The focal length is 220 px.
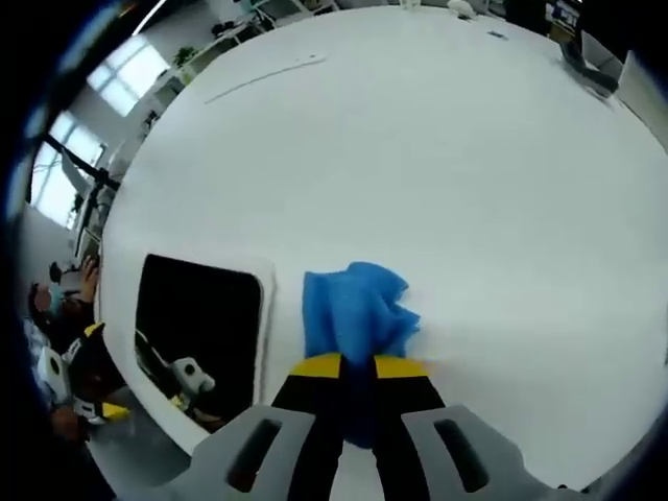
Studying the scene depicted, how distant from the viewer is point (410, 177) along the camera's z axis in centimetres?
15.1

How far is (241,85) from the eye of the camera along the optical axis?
291mm

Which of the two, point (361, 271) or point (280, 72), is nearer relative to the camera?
point (361, 271)

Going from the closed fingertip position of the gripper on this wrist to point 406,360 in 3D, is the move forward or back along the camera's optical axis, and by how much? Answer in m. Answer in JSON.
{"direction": "back", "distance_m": 0.033}

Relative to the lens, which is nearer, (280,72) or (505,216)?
(505,216)

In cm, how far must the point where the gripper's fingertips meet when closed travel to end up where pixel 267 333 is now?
6.8

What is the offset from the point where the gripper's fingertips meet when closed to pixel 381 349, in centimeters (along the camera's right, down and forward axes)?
(0.7, -0.7, -2.2)

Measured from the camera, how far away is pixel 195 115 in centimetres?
31.1

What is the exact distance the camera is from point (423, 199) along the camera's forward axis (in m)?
0.144

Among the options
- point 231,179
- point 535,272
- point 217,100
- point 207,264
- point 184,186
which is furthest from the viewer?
point 217,100

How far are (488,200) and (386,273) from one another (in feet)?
0.316

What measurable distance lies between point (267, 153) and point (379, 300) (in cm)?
17.9

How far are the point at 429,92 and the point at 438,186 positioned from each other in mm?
129

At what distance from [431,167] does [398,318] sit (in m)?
0.114

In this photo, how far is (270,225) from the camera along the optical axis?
0.548 feet

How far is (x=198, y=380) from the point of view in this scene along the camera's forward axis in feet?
0.461

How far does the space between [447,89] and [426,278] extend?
0.691 ft

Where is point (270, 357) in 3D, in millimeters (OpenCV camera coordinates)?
(-53, 72, 137)

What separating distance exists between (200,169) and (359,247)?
0.781 feet

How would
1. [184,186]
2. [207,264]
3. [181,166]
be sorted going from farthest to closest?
[181,166], [184,186], [207,264]

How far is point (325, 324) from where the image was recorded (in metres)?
0.114

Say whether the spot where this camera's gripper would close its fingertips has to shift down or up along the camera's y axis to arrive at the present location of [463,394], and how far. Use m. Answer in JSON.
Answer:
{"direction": "down", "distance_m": 0.032}

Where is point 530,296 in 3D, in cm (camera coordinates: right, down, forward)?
(12.4, 2.9, 10.8)

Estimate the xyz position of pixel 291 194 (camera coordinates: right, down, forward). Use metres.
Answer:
(-0.044, -0.049, 0.171)

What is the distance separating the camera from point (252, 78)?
289 mm

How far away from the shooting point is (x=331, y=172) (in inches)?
6.62

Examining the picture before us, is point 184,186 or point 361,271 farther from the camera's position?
point 184,186
